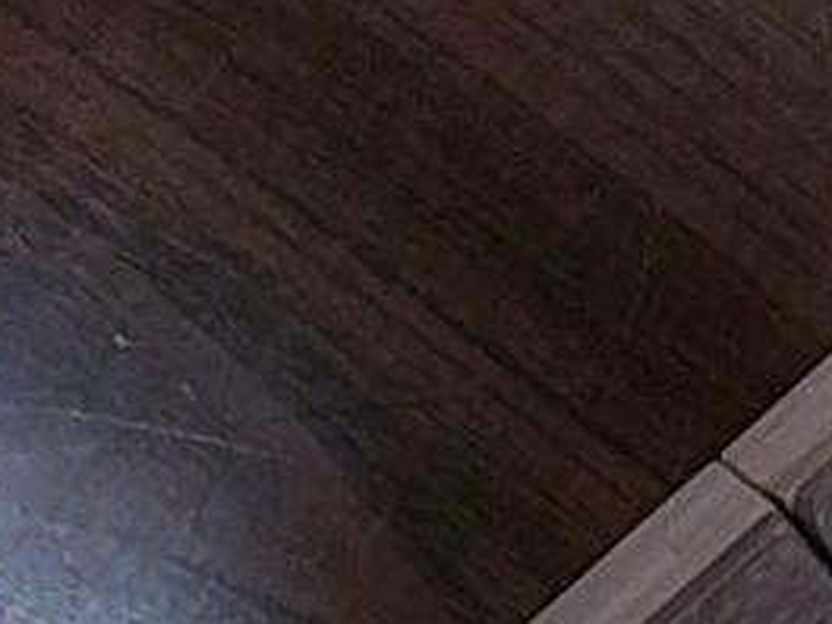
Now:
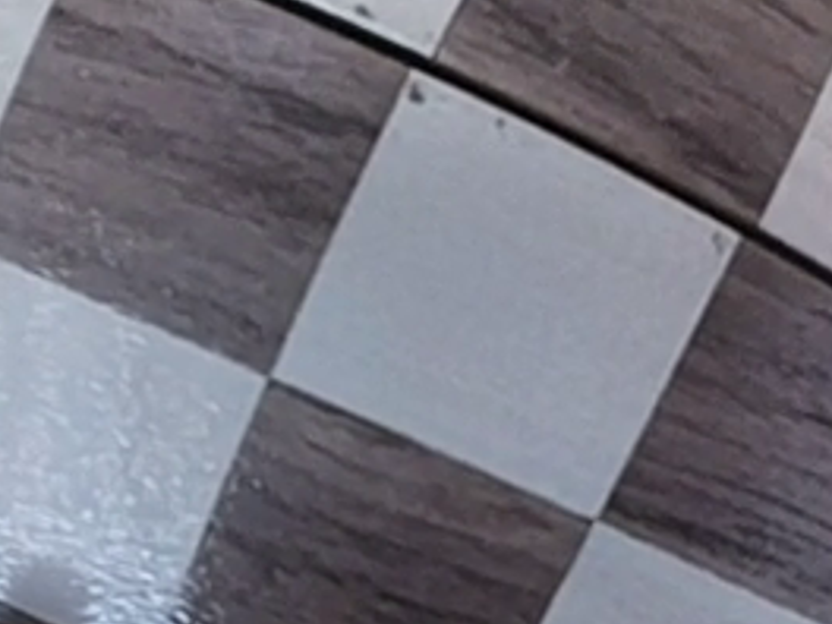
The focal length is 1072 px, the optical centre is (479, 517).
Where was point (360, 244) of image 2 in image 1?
out of view
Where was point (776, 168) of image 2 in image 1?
out of view
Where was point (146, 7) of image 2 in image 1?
out of view
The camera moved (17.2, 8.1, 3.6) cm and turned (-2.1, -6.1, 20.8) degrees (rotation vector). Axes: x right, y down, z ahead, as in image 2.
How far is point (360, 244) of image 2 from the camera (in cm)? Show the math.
In image 1: out of view, so can't triangulate
Estimated depth ≈ 8.5 cm
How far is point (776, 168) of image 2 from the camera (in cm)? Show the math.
In image 1: out of view, so can't triangulate
Estimated depth ≈ 8.6 cm
